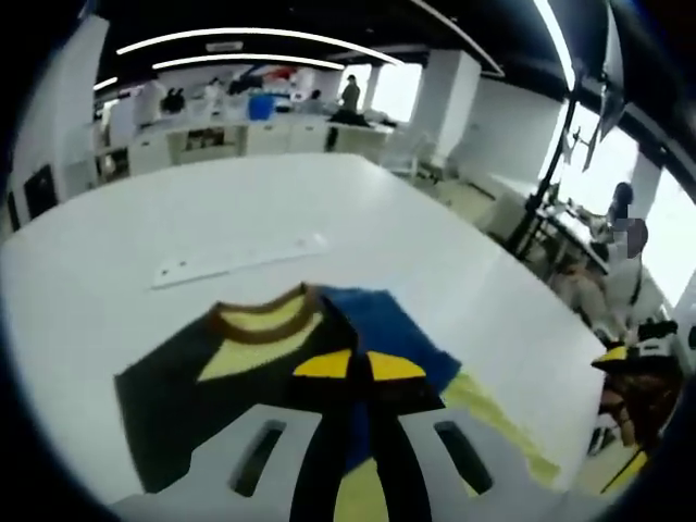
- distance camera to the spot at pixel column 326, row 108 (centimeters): 385
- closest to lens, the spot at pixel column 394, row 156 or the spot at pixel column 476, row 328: spot at pixel column 476, row 328
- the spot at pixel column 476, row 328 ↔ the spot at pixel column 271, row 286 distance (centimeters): 29
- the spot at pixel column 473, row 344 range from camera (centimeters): 27
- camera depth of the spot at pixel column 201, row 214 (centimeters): 38
